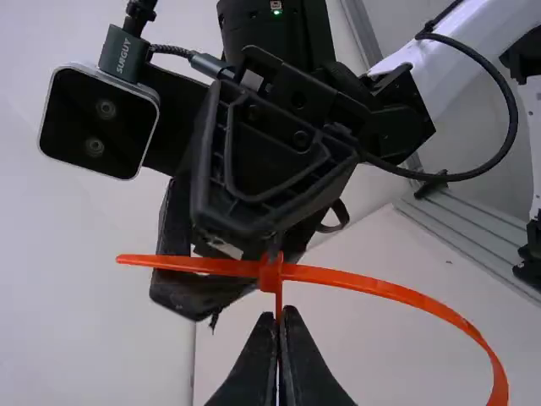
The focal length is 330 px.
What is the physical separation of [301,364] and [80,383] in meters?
0.590

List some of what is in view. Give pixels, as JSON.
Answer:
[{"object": "strap", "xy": [397, 296]}]

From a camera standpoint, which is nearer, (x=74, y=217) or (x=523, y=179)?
(x=74, y=217)

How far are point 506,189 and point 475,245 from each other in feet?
1.881

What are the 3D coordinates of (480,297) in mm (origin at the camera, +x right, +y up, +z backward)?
(370, -166, -597)

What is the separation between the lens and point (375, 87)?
244mm

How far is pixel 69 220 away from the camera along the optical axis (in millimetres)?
700

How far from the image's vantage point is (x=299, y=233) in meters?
0.150

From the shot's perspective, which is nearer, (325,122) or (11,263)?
(325,122)

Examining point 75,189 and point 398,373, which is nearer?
point 398,373

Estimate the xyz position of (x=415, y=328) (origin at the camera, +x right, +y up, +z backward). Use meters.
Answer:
(0.255, -0.227, -0.608)

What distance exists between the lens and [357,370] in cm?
59.5

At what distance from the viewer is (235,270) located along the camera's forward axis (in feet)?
0.319

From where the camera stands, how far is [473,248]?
668mm

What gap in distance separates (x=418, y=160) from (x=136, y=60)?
0.937 m

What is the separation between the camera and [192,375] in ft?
2.646

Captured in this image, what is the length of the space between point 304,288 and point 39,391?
579 mm

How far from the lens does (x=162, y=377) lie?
0.697m
